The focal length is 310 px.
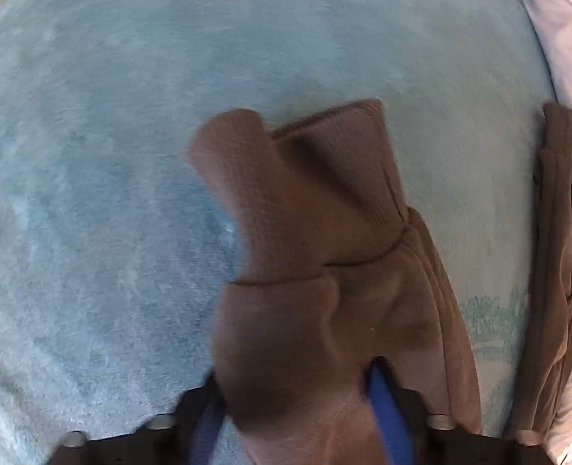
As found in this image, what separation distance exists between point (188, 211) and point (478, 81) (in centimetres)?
22.9

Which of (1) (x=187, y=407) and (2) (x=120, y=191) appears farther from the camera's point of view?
(2) (x=120, y=191)

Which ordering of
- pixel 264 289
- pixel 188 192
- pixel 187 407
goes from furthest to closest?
1. pixel 188 192
2. pixel 264 289
3. pixel 187 407

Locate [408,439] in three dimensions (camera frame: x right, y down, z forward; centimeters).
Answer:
(3.1, 5.0, 5.9)

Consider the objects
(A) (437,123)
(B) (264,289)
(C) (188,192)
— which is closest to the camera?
(B) (264,289)

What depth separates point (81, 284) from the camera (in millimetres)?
109

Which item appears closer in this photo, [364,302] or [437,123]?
[364,302]

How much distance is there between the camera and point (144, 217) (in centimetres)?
11.9

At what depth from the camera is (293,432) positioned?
0.298ft

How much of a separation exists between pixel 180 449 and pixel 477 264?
0.220 meters

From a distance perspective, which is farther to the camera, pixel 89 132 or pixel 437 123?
pixel 437 123

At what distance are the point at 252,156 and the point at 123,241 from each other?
2.66 inches

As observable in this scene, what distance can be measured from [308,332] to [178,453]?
0.054 m

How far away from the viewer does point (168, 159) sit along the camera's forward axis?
0.396ft

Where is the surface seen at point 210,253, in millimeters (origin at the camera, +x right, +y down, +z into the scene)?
(-33, 9, 131)

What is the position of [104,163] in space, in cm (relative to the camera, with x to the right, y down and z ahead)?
(-7.5, -3.1, 11.0)

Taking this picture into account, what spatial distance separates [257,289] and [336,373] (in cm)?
3.9

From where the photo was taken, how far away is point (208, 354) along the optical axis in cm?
13.4

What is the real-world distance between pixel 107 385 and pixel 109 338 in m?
0.024

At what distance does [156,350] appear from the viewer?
124 mm

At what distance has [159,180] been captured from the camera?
12.0 cm

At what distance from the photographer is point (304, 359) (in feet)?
0.301

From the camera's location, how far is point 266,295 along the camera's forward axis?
0.093 metres
